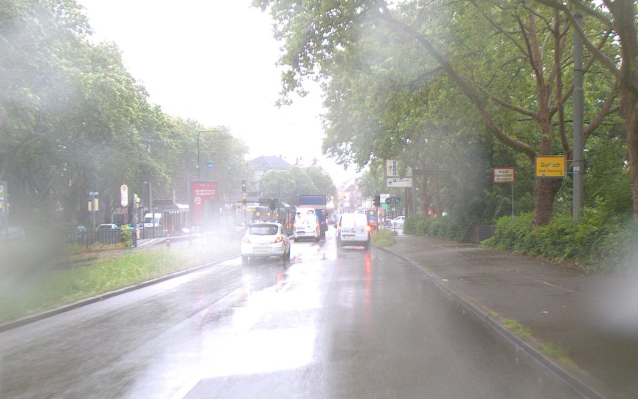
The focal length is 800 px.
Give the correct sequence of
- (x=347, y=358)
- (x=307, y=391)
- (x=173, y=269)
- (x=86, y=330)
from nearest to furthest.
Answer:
(x=307, y=391), (x=347, y=358), (x=86, y=330), (x=173, y=269)

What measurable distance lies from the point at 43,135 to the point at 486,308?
191 ft

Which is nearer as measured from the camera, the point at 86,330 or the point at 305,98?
the point at 86,330

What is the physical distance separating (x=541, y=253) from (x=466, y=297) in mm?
13857

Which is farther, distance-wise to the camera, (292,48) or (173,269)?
(292,48)

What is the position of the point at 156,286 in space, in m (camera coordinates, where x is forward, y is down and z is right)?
(19.61, 2.00, -3.88)

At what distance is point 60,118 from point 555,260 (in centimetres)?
4720

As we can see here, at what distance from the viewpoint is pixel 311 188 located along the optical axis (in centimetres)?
7837

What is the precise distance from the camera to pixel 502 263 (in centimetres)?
2498

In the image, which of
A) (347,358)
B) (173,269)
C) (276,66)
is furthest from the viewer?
(276,66)

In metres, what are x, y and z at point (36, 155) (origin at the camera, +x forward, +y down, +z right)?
(76.45, -3.78, -25.96)

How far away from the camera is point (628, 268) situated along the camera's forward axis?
1804 cm

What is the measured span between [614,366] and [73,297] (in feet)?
35.8

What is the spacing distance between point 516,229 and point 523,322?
22129mm

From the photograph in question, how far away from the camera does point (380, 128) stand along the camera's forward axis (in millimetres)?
45555

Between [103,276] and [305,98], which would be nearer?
[103,276]

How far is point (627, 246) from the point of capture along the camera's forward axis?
18.1 meters

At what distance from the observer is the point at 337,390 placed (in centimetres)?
736

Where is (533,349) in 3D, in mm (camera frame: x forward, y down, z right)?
(9384, 1702, 2561)

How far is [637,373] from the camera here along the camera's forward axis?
7.32 metres

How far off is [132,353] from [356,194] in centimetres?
4714

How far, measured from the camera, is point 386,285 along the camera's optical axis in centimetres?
5637

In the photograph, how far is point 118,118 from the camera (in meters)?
67.3
